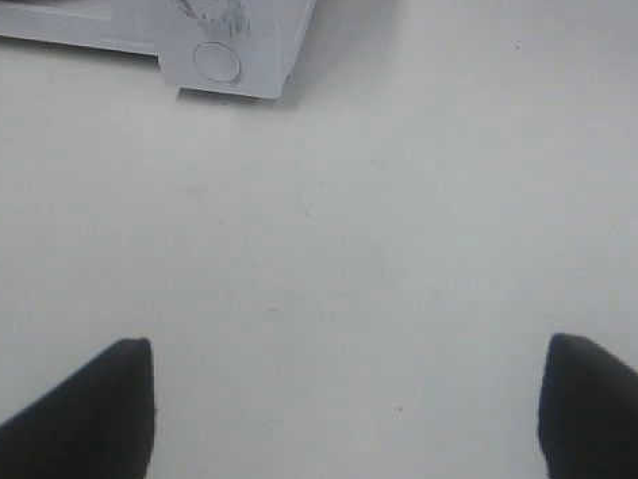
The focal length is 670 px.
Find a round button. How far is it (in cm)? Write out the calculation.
Position in the image: (218, 62)
Endpoints: (195, 62), (239, 62)
Size in the image = 239 - 195 = 44 px
Real size: about 3.4 cm
Depth = focal length * real size / size in the image = 670 * 3.4 / 44 = 51.8 cm
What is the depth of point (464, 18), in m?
0.63
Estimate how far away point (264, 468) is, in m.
0.35
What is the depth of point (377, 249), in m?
0.45
